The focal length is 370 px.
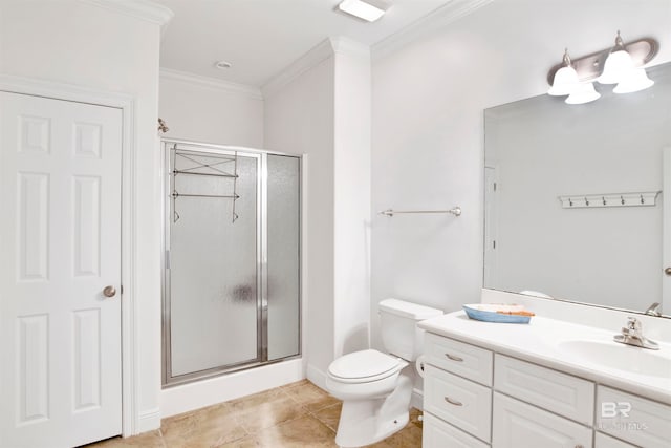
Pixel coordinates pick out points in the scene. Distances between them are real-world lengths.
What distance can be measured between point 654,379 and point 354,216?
1975 millimetres

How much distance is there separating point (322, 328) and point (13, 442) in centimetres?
189

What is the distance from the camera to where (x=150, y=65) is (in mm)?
2275

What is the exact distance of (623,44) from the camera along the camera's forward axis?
158cm

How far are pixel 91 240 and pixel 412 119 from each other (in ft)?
7.10

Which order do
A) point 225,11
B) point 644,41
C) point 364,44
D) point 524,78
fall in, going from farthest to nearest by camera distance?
point 364,44
point 225,11
point 524,78
point 644,41

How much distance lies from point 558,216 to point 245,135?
9.58 feet

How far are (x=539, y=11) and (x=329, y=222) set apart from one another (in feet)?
5.90

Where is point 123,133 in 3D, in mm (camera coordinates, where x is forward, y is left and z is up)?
(2193, 1273, 541)

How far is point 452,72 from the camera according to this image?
231 cm

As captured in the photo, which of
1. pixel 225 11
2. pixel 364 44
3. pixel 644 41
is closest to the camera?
pixel 644 41

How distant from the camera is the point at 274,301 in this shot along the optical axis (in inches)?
116

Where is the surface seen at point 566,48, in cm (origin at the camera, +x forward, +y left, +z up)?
(177, -112, 85)

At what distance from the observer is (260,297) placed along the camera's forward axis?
289cm

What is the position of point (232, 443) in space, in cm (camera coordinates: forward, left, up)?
(215, 61, -129)

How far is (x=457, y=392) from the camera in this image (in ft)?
5.36

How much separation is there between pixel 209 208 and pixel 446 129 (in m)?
1.72

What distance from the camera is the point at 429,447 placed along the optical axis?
1.77m

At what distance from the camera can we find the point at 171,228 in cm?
250

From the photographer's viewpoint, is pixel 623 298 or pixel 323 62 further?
pixel 323 62

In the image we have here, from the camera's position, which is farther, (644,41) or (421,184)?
(421,184)

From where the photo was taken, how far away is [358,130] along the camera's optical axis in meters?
2.84

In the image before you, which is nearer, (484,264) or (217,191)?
(484,264)
